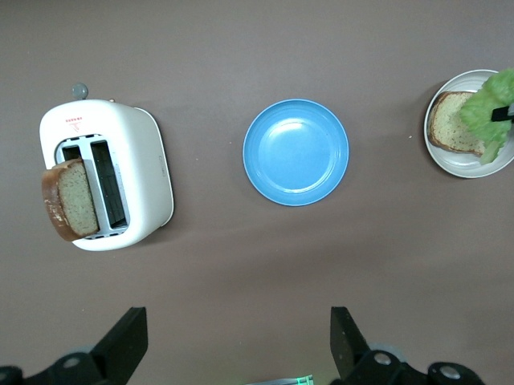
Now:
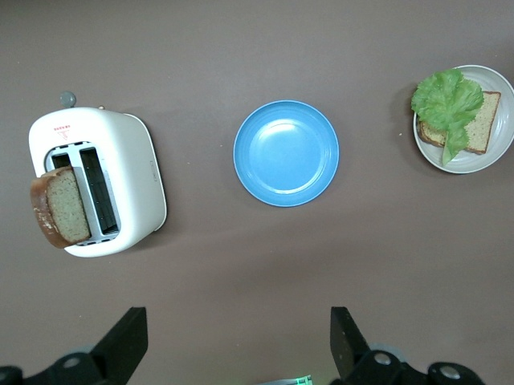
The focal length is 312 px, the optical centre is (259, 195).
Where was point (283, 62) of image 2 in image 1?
[296, 60]
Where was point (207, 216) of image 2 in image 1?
[214, 213]
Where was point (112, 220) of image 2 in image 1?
[120, 214]
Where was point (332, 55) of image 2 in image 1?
[344, 55]
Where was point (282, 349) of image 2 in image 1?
[284, 348]
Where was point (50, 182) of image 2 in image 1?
[61, 174]
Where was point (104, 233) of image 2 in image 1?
[112, 227]
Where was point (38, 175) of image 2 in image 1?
[49, 166]
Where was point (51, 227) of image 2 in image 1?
[62, 219]
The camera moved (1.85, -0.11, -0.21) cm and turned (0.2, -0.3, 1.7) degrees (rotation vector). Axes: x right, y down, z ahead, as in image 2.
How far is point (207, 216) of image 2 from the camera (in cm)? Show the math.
Same point in image 1: (214, 213)
Lens distortion: small
Without the rotation = (214, 213) rotated by (-0.2, 0.3, -1.7) degrees = (216, 215)
Disparity in x = 216 − 207 = 9 px, too small to triangulate
Depth by eye ≈ 62.6 cm
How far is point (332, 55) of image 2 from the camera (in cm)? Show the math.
Same point in image 1: (344, 55)
Lens distortion: small
Without the rotation = (344, 55) rotated by (-0.2, 0.3, -1.7) degrees = (341, 54)
Disparity in x = 341 − 332 = 9 px, too small to triangulate
Depth by eye ≈ 58.2 cm
